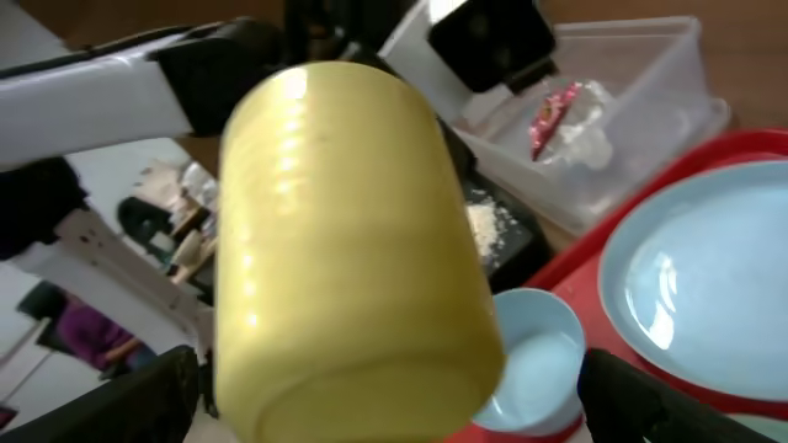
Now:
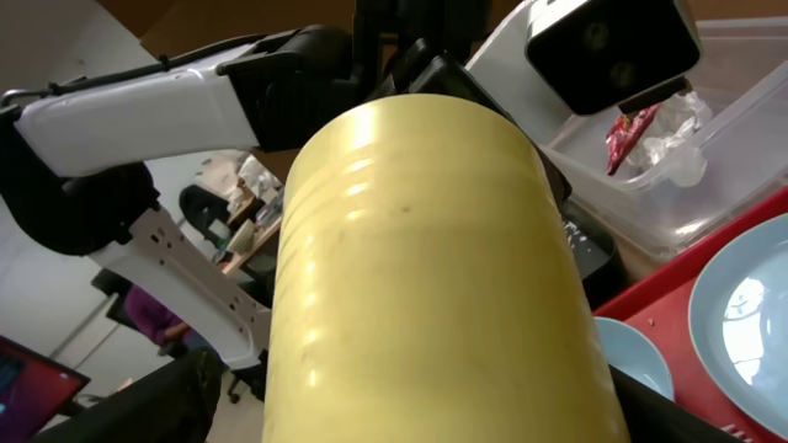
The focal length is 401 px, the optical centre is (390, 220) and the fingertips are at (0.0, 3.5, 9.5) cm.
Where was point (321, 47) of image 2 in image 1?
[250, 35]
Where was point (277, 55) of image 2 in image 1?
[207, 41]
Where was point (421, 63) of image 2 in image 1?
[340, 47]
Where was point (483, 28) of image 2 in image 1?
[395, 18]
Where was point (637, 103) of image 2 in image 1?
[519, 82]
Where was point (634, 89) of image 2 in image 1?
[512, 69]
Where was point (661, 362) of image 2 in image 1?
[577, 324]
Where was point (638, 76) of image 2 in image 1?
[513, 58]
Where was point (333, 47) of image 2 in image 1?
[261, 37]
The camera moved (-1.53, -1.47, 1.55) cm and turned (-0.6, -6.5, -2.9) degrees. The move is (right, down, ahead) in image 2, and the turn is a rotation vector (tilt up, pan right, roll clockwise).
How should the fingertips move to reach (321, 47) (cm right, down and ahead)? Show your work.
In image 1: (250, 35)
Lens distortion: small, but the point shifts too little to triangulate reliably
Depth by eye ~ 22.0 cm
Right of the camera = (x - centre x) * depth / focal length = (321 - 390) * 22.0 / 401 = -3.8 cm
Down from the camera = (y - centre y) * depth / focal length = (47 - 220) * 22.0 / 401 = -9.5 cm
From the fingertips = (right, down, depth) - fingertips = (-3.8, -9.5, 22.0) - (0.0, 3.5, 9.5) = (-3.8, -13.0, 12.5) cm
Between the fingers? no
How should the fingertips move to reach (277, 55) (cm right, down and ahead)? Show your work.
In image 1: (207, 41)
Lens distortion: small, but the point shifts too little to triangulate reliably
Depth by eye ~ 21.7 cm
Right of the camera = (x - centre x) * depth / focal length = (277 - 390) * 21.7 / 401 = -6.1 cm
Down from the camera = (y - centre y) * depth / focal length = (55 - 220) * 21.7 / 401 = -8.9 cm
From the fingertips = (right, down, depth) - fingertips = (-6.1, -8.9, 21.7) - (0.0, 3.5, 9.5) = (-6.1, -12.4, 12.2) cm
Between the fingers? no
